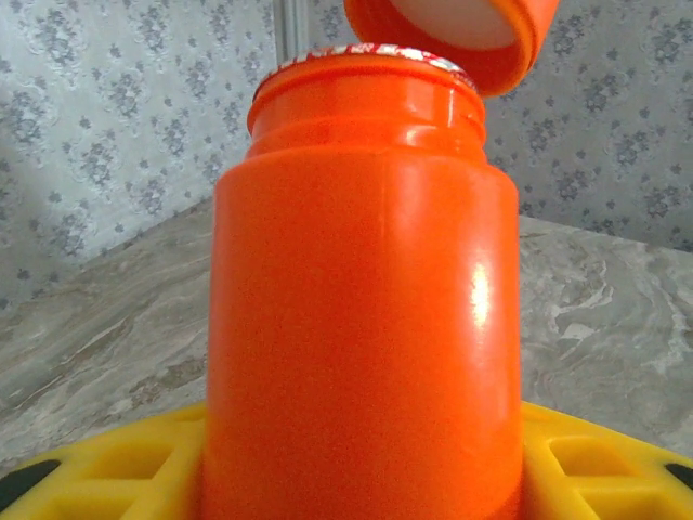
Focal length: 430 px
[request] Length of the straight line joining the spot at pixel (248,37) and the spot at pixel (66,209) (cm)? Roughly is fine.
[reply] 37 cm
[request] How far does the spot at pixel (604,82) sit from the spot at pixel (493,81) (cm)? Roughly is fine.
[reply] 56 cm
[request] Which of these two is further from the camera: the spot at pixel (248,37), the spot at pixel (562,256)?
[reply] the spot at pixel (248,37)
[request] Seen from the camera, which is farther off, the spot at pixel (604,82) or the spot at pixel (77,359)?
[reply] the spot at pixel (604,82)
